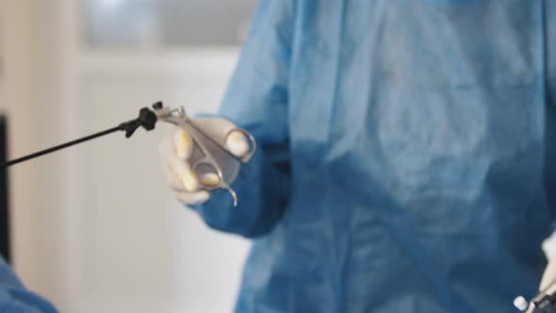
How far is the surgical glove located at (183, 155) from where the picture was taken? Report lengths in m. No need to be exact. 1.1 metres
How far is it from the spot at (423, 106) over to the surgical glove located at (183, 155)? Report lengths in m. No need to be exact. 0.3 metres
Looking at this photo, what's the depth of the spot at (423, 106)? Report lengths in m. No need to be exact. 1.2 metres
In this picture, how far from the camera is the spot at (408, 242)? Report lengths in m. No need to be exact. 1.2 metres
